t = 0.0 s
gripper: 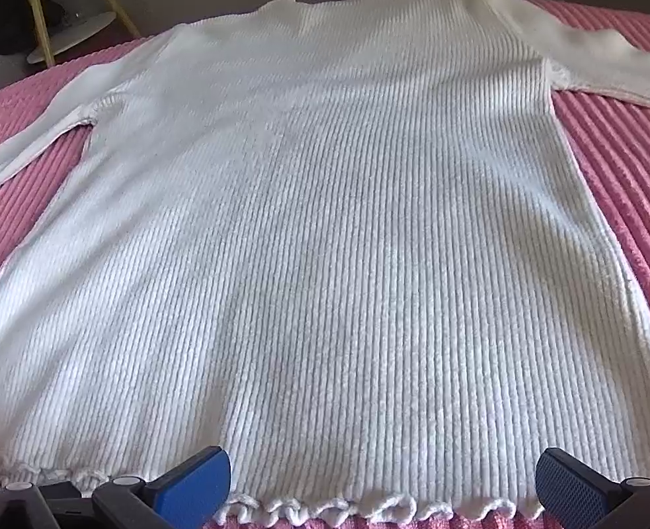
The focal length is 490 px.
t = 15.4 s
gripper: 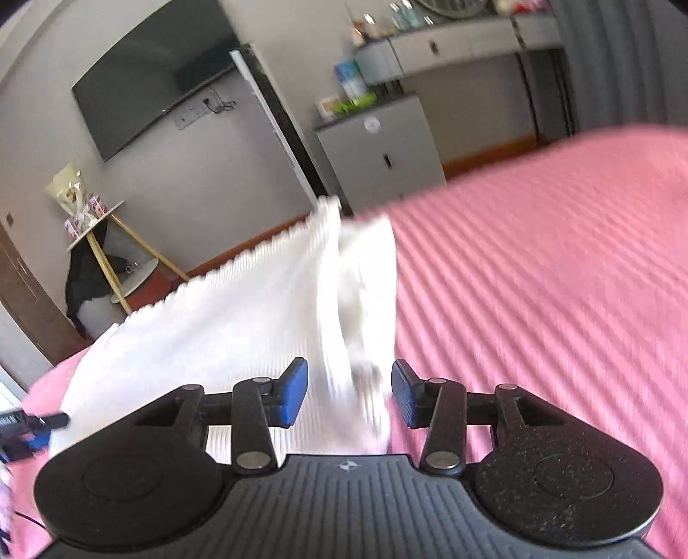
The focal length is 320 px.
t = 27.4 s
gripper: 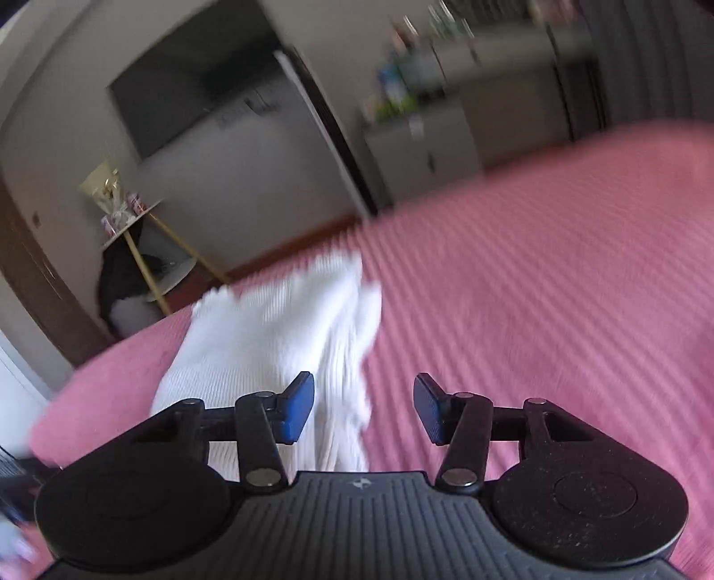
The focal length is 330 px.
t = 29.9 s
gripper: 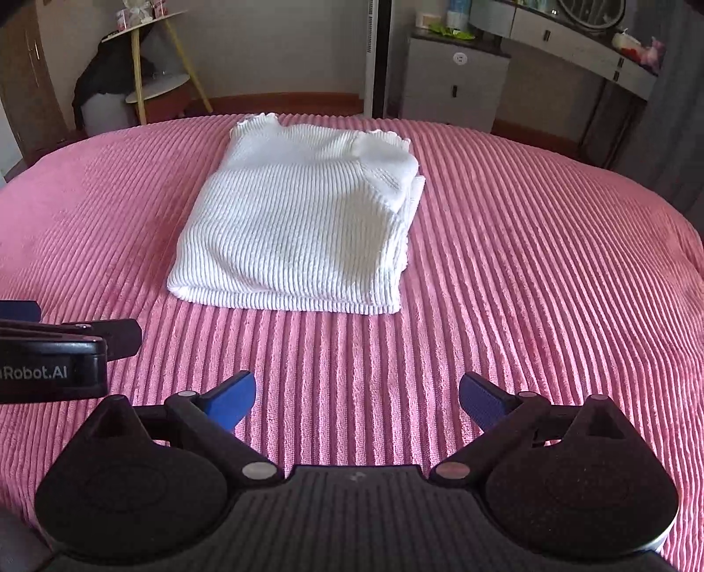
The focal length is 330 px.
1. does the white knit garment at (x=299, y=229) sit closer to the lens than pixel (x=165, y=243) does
Yes
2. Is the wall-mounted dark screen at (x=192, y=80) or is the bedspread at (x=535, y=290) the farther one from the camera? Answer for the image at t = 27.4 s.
The wall-mounted dark screen
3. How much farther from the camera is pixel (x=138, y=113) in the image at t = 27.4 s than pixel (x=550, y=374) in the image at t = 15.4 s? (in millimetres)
1103 millimeters
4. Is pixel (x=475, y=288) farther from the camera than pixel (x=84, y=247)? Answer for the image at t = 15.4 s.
No
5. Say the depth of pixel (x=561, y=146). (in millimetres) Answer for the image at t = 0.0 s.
287 millimeters
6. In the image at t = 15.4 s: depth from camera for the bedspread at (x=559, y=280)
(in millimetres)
186 millimeters
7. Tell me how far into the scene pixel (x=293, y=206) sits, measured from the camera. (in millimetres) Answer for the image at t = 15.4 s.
1660 millimeters
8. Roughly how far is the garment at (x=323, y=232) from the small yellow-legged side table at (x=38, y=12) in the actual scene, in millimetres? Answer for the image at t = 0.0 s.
1717 millimeters
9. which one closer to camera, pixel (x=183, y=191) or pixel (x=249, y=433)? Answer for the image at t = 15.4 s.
Pixel (x=249, y=433)
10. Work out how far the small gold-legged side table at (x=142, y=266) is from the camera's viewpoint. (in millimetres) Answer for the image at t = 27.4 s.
1455 millimeters
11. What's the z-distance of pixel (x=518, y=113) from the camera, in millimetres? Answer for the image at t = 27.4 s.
1375 millimeters
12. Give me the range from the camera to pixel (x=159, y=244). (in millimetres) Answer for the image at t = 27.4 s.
1753 millimeters
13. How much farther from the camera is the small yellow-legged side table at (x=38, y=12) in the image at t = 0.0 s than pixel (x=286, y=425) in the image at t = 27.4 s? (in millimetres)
1247 millimeters
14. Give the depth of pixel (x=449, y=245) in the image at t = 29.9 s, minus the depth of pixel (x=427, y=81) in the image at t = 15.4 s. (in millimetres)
-934 millimeters
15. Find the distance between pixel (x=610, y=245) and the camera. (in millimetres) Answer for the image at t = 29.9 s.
323 millimeters
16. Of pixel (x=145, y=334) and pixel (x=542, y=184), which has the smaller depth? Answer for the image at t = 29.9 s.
Pixel (x=145, y=334)
